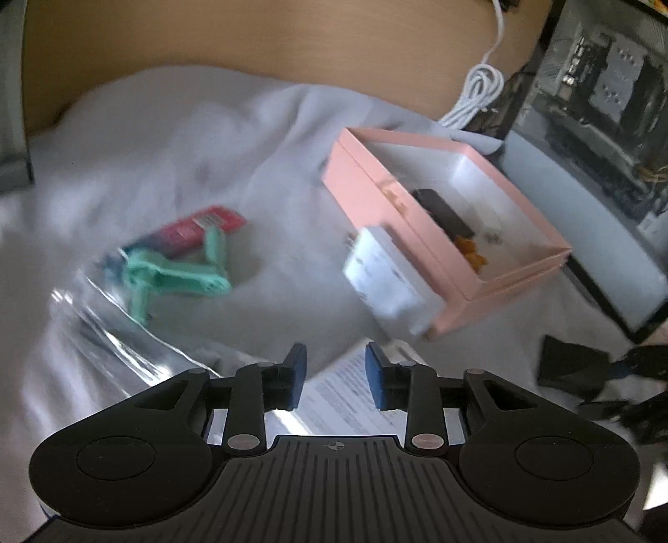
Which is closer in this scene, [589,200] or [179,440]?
[179,440]

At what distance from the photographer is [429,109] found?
1.280 feet

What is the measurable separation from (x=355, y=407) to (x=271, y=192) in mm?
210

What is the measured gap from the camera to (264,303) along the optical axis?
0.197 m

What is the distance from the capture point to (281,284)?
0.692 ft

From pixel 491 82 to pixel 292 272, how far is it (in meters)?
0.376

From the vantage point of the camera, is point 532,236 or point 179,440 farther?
point 532,236

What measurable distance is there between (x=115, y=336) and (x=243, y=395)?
123mm

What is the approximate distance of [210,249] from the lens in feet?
0.646

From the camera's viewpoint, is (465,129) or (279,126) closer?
(279,126)

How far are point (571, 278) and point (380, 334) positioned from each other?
307 mm

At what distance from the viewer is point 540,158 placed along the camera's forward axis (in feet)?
1.108

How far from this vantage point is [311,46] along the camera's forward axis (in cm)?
26.3

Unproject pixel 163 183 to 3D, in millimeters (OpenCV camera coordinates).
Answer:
(-136, -75, 214)

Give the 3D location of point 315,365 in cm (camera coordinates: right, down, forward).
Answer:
(-1.1, 5.2, 18.1)

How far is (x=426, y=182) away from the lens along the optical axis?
1.205 feet

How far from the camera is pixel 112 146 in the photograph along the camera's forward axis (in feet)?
0.570

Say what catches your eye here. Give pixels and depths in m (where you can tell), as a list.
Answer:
- red tube (196, 223): 0.222 m
- clear plastic bag (109, 334)
- white carton (346, 396)
- green clip (175, 272): 0.168 m
- white packet (388, 287): 0.199 m
